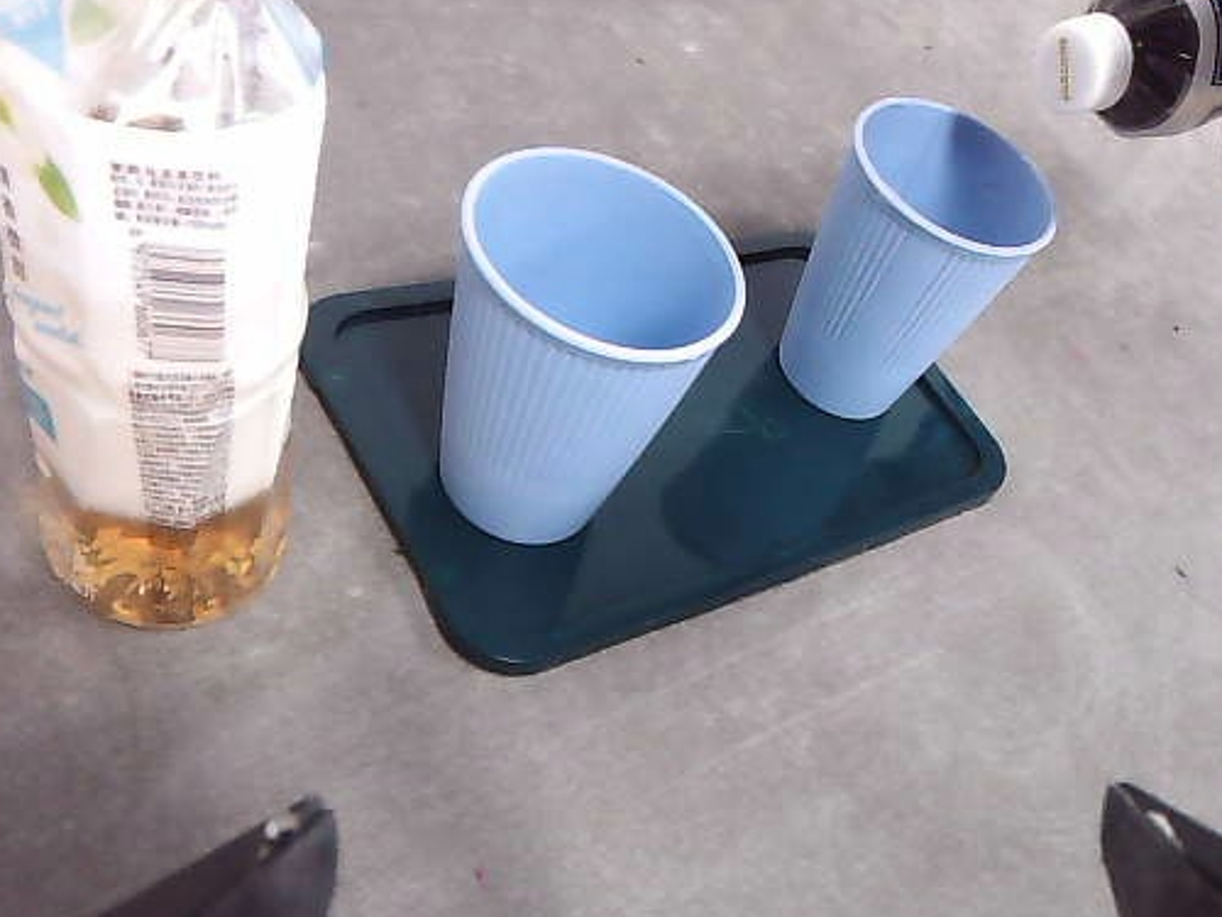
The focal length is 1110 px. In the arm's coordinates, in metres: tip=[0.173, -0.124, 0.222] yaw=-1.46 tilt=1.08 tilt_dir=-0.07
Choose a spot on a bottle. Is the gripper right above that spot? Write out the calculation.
Bottle: pixel (147, 96)
Going straight down, the gripper lands: below the picture
Gap right in the picture ~ -0.101 m
Gap up in the picture ~ 0.133 m
Picture right, in the arm's axes = (cos(yaw), sin(yaw)) = (cos(-1.46), sin(-1.46)) = (0.111, -0.994)
Picture up, in the arm's axes = (-sin(yaw), cos(yaw)) = (0.994, 0.111)
Move = gap right * picture right + gap up * picture up = -0.101 * (0.111, -0.994) + 0.133 * (0.994, 0.111) = (0.121, 0.115) m
Target = tip + move = (0.173, -0.124) + (0.121, 0.115) = (0.294, -0.009) m
Distance to move = sqrt(0.121**2 + 0.115**2) = 0.167 m
Lined up (within 0.02 m)? 0.167 >= 0.02, so no
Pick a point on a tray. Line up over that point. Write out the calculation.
Tray: pixel (756, 487)
Going straight down, the gripper lands: below the picture
Gap right in the picture ~ 0.077 m
Gap up in the picture ~ 0.246 m
Picture right, in the arm's axes = (cos(yaw), sin(yaw)) = (cos(-1.46), sin(-1.46)) = (0.111, -0.994)
Picture up, in the arm's axes = (-sin(yaw), cos(yaw)) = (0.994, 0.111)
Move = gap right * picture right + gap up * picture up = 0.077 * (0.111, -0.994) + 0.246 * (0.994, 0.111) = (0.253, -0.049) m
Target = tip + move = (0.173, -0.124) + (0.253, -0.049) = (0.426, -0.173) m
Distance to move = sqrt(0.253**2 + (-0.049)**2) = 0.258 m
Already lined up (within 0.02 m)? 0.258 >= 0.02, so no
